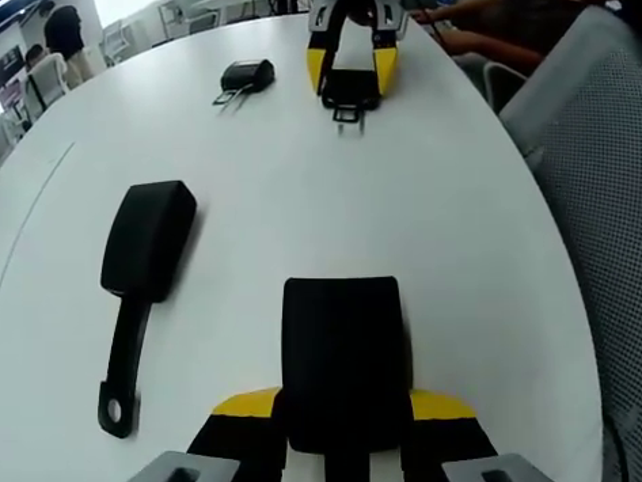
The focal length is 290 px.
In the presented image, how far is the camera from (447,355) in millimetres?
121

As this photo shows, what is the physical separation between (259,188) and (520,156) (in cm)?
21.6

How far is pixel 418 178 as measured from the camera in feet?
0.605

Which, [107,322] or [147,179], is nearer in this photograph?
[107,322]

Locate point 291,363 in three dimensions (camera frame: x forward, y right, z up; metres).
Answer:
(0.098, -0.011, -0.045)

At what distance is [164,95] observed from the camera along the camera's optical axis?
30.5 cm

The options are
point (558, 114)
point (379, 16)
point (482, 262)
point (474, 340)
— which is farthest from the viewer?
point (379, 16)

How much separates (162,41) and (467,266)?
492.4 cm

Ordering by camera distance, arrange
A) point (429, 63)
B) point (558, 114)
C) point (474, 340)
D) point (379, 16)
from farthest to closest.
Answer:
point (429, 63) → point (379, 16) → point (558, 114) → point (474, 340)

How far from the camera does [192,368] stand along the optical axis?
12.6cm

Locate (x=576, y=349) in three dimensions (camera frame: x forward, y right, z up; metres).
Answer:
(0.109, 0.150, -0.063)

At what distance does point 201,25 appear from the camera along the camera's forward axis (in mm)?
1530

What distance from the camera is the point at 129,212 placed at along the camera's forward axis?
0.149 meters

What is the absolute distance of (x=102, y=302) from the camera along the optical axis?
5.88 inches

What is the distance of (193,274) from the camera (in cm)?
15.6

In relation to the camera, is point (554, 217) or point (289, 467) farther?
point (554, 217)

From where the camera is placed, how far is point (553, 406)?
0.312 feet

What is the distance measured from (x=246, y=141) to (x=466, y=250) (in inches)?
7.20

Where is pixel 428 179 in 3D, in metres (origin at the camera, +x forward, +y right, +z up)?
(0.183, 0.073, 0.042)

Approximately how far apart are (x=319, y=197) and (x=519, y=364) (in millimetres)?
153

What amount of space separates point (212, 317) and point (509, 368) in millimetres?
159

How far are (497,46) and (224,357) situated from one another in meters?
0.838
